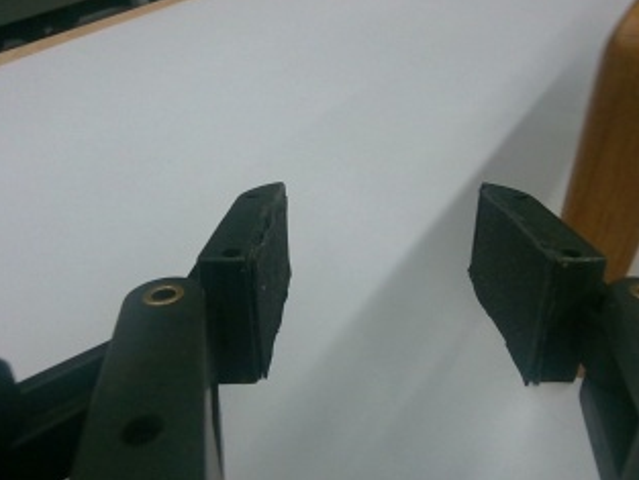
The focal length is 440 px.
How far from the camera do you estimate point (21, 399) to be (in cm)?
6.7

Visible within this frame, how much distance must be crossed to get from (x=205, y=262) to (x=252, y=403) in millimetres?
94

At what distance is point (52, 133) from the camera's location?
0.278 metres

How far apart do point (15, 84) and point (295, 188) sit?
230mm

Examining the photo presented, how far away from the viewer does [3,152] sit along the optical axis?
0.266m

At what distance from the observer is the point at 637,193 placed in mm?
118

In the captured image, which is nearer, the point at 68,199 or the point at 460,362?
the point at 460,362

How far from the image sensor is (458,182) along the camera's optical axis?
236mm

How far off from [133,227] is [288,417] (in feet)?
0.402

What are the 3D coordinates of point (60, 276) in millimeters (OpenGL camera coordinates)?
(-111, -16, -200)

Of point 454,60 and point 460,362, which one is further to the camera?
point 454,60

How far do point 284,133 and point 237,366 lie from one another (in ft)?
0.675

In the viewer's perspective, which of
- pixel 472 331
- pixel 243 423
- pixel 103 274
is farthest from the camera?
pixel 103 274

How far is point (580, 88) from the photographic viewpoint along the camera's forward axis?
0.997ft

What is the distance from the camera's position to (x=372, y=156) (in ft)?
0.834

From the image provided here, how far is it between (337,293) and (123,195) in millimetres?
127

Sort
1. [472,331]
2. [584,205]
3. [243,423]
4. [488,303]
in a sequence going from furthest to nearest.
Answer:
1. [472,331]
2. [243,423]
3. [584,205]
4. [488,303]

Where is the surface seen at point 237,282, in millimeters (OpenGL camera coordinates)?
(-14, -8, -80)

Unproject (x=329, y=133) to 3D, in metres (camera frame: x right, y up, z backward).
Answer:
(0.007, 0.065, -0.270)

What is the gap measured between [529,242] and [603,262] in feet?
0.042

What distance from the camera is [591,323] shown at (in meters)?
0.075

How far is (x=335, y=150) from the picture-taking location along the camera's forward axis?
25.9cm

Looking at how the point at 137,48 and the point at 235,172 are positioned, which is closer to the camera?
the point at 235,172
